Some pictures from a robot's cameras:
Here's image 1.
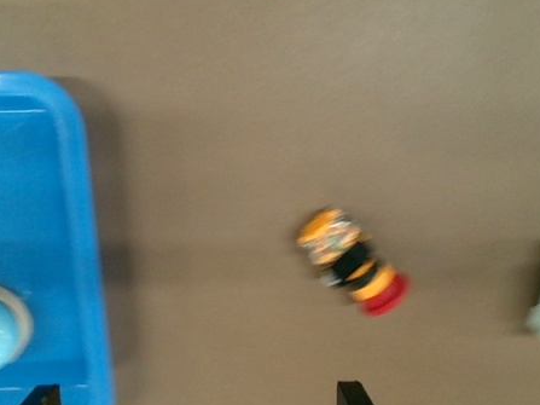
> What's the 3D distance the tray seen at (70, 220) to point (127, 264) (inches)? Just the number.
2.3
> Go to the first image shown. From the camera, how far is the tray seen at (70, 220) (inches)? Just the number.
11.4
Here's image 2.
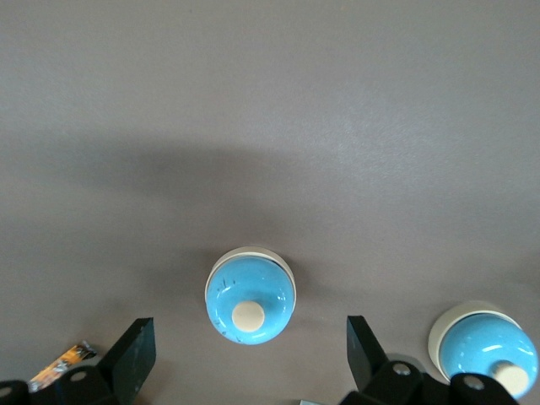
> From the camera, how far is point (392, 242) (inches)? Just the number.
9.1
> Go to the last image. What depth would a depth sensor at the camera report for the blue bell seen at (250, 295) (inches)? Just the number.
8.0
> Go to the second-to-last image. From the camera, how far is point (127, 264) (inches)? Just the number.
13.1
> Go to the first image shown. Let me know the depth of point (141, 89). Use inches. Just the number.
11.9
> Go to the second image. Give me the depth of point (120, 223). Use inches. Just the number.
9.1
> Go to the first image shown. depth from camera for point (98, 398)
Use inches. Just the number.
12.7
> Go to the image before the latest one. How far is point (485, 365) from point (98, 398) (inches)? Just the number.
11.9
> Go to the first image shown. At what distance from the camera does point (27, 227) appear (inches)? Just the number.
12.5
